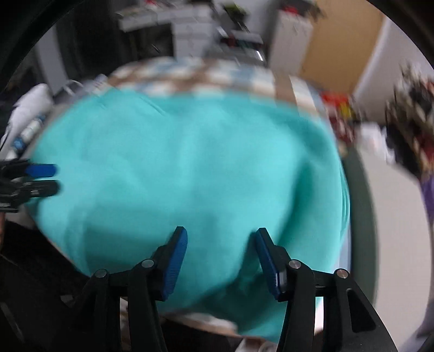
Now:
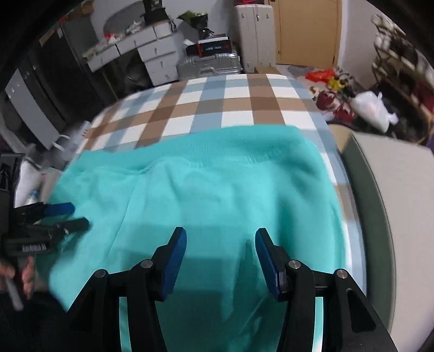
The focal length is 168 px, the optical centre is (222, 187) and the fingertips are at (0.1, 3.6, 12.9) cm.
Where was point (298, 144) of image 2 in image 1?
[318, 133]
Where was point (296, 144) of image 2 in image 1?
[315, 133]
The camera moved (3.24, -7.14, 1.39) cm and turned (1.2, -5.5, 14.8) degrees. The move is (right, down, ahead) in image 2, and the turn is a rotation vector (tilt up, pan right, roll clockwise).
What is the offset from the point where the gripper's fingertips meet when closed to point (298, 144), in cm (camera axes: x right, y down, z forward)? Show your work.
Same point in image 1: (318, 133)
Lens distortion: too large to triangulate
Depth ≈ 17.2 cm
Right of the camera ≈ 8.7 cm
Down from the camera ≈ -4.8 cm
Offset = (right, down, depth) - fingertips = (8.7, -4.8, 17.2) - (0.1, 3.6, 12.9) = (8.6, -8.4, 4.3) cm
Would the fingertips close on that exact spot? no
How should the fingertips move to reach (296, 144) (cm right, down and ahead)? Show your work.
Same point in image 1: (315, 133)
Lens distortion: too large to triangulate
Depth ≈ 17.4 cm
Right of the camera ≈ 8.4 cm
Down from the camera ≈ -4.8 cm
Offset = (right, down, depth) - fingertips = (8.4, -4.8, 17.4) - (0.1, 3.6, 12.9) = (8.3, -8.4, 4.5) cm
Would the fingertips close on that exact spot? no
